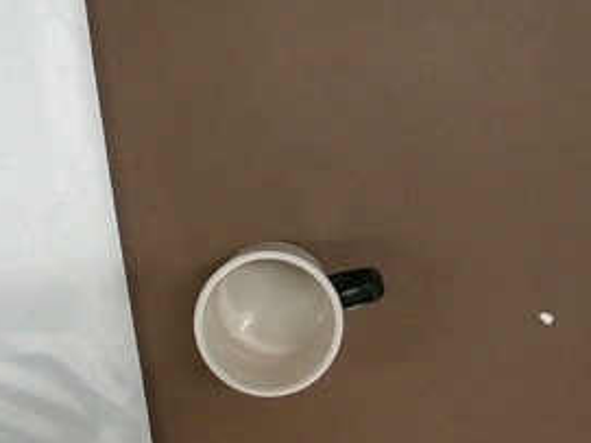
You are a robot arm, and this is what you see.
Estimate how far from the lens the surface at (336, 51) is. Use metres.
The depth is 0.607 metres.

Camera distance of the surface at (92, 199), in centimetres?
The camera is 62.0 centimetres from the surface at (92, 199).

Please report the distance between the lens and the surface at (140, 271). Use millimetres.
About 627 millimetres.

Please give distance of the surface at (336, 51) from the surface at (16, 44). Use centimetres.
About 23.2 centimetres.

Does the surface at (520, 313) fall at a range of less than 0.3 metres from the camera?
no

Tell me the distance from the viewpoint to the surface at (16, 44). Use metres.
It's 0.611 metres away.

